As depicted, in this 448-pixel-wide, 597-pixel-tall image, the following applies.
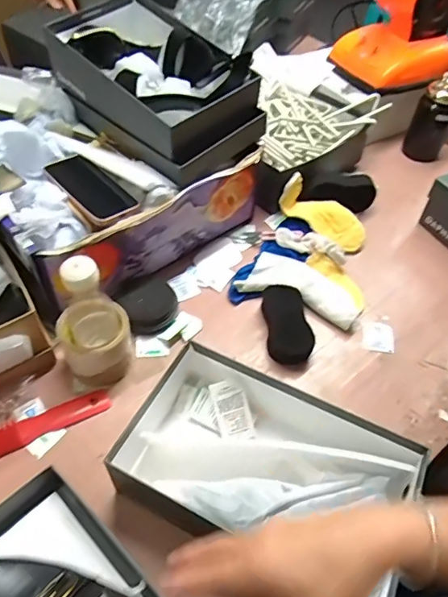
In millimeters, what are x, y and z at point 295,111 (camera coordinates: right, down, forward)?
(134, -351, 895)

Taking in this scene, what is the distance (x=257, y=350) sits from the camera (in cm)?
67.8

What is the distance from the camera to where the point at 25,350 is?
57.2 cm

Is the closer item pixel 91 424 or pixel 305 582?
pixel 305 582

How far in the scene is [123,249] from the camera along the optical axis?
0.67 meters

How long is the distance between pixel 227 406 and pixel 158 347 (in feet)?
0.50

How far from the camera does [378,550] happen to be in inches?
11.83

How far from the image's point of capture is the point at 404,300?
0.75m

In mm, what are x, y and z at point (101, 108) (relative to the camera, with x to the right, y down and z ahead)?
(-185, -288, 716)

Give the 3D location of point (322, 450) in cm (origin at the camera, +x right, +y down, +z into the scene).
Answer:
(10.8, 16.7, 51.4)

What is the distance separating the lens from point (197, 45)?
0.71 meters

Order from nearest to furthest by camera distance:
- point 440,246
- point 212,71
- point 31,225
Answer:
point 31,225
point 212,71
point 440,246

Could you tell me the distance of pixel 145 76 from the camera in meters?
0.74

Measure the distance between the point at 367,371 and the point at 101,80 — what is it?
0.56m

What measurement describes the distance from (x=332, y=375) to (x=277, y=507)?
9.15 inches

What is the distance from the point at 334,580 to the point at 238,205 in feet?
1.98

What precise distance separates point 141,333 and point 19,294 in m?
0.17

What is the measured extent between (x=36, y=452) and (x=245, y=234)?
475mm

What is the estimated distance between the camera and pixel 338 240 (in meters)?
0.81

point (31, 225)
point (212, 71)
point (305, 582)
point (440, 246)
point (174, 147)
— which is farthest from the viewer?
point (440, 246)

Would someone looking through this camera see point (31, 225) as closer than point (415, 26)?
Yes

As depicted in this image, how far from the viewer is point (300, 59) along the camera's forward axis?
3.207 ft
